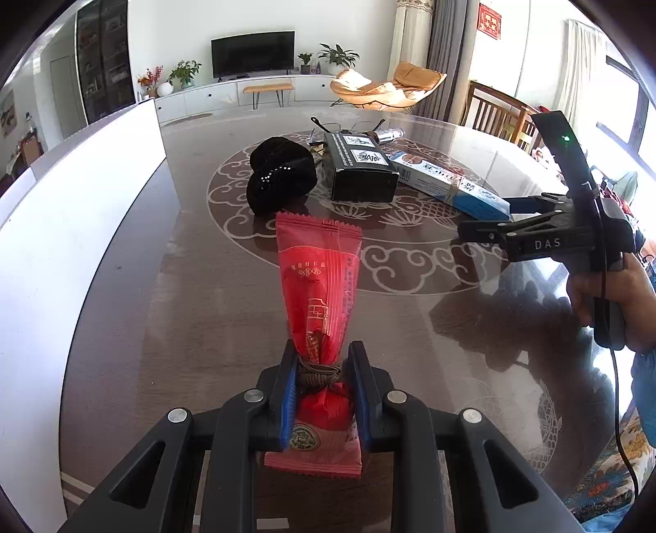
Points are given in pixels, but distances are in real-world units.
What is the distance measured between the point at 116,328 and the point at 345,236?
0.16 meters

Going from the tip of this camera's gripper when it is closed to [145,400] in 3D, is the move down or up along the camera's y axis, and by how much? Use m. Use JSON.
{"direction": "down", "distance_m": 0.029}

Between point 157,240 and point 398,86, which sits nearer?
point 157,240

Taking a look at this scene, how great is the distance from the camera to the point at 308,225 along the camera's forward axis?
10.4 centimetres

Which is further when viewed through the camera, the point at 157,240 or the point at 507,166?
the point at 507,166

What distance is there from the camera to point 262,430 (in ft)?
0.21

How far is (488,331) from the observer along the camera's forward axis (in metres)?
0.14

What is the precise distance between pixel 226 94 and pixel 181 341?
2862mm

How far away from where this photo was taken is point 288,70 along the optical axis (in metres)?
1.98

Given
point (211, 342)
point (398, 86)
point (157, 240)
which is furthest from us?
point (398, 86)

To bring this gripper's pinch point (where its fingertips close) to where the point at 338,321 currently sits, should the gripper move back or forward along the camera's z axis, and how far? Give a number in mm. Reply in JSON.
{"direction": "back", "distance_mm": 35}

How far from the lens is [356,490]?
0.282ft

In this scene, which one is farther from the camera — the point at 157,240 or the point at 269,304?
the point at 157,240

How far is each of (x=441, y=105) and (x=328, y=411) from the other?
2.79m

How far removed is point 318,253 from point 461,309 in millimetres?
112

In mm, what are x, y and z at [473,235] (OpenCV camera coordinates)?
(128, -42, 181)

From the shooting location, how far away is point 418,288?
160 mm

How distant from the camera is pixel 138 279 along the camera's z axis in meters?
0.15

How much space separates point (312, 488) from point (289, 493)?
0.01 m

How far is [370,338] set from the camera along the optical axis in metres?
0.14

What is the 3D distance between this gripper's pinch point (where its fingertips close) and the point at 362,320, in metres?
0.03

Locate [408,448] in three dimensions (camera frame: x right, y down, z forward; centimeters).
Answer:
(2.2, 4.2, 5.2)

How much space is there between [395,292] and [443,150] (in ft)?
1.12

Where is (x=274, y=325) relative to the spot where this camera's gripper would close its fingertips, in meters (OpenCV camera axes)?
(-0.026, -0.012, 0.008)

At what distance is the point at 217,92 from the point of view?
188.8 cm

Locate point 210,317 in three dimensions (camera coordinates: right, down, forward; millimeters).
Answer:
(-66, 19, 139)

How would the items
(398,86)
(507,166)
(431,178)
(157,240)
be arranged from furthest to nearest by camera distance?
(398,86)
(507,166)
(431,178)
(157,240)
